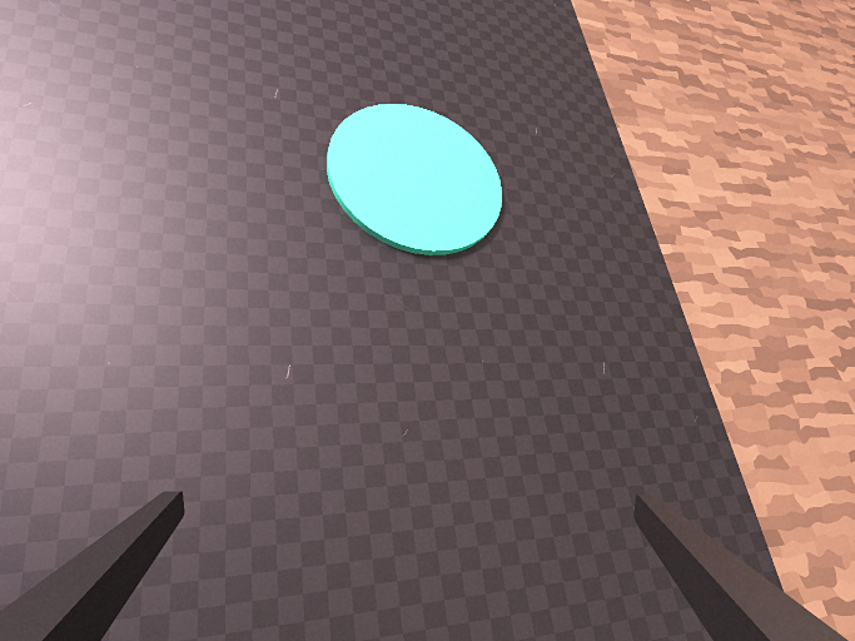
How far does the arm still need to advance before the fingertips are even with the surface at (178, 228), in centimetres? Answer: 12.8 cm.
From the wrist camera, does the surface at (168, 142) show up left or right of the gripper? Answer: Left.
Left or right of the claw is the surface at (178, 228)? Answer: Left.
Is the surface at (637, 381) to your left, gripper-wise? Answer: No.
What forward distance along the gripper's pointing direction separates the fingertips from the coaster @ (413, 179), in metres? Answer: 0.183 m.
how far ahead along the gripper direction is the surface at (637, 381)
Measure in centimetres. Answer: 15.4 cm.
